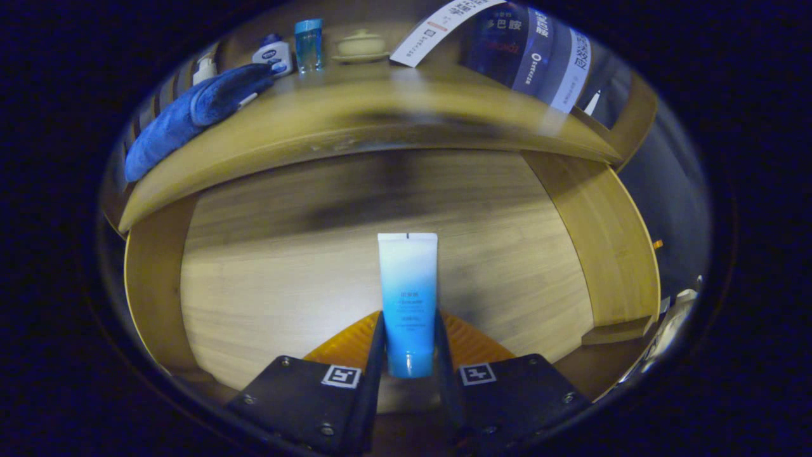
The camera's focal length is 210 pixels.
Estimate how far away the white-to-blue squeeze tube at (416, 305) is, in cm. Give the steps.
Actual span ≈ 3.6 cm
Endpoints: (382, 306), (437, 305)
Apparent span = √((437 − 382)² + (306 − 305)²) = 55 px
Distance = focal length × actual span / apparent span = 210 × 3.6 / 55 = 13.7 cm
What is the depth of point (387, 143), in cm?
8.8
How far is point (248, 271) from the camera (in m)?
0.16
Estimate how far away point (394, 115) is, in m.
0.09
